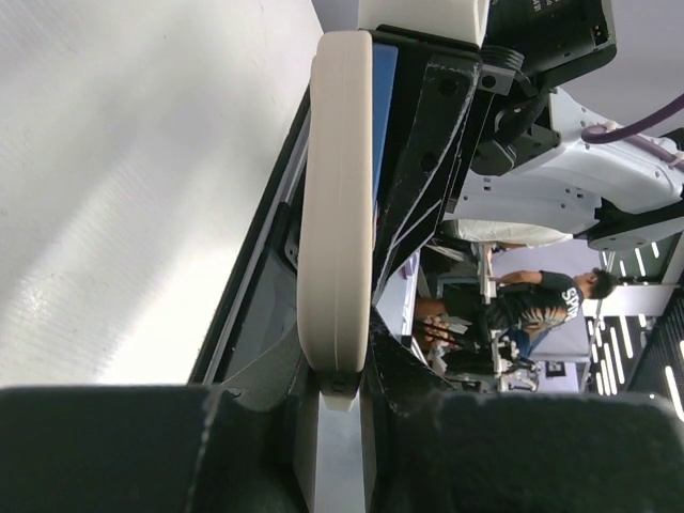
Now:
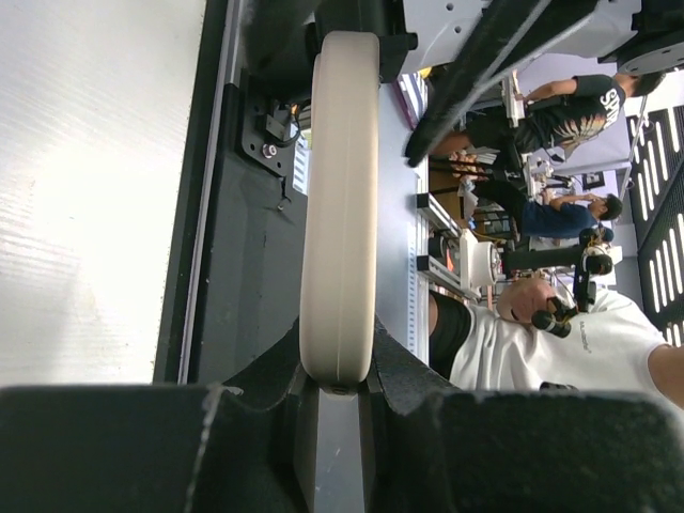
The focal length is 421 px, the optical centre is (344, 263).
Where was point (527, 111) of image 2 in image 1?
[498, 292]
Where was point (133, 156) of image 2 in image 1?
[211, 232]
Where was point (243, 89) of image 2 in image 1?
[293, 208]
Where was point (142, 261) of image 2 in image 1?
[193, 314]
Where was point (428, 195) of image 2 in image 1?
[411, 337]
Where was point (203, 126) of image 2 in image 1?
[260, 227]
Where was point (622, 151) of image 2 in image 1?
[581, 346]
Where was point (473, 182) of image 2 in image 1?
[444, 348]
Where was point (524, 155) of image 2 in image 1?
[493, 331]
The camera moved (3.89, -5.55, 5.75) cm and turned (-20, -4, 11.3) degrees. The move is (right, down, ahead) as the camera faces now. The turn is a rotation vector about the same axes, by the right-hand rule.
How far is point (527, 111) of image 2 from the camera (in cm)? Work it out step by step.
In image 1: (498, 292)
Lens distortion: small
Without the rotation = (498, 292) rotated by (20, 4, -11.3) degrees = (529, 104)
Disparity in y = 104 - 111 = -7 px, too small to triangulate
Estimated depth: about 297.6 cm
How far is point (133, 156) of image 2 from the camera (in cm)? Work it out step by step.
In image 1: (211, 232)
Lens distortion: small
Without the rotation = (211, 232) rotated by (20, 4, -11.3) degrees = (215, 104)
Disparity in x = 215 - 133 = 82 px
Pixels from centre = 215 - 344 = -129 px
Depth = (focal length * move right - pixels from centre * move ahead) / disparity = (421 * 3.89 - (-129) * 5.75) / 82 = (1637.69 - (-741.75)) / 82 = 2379.44 / 82 = 29.0 cm
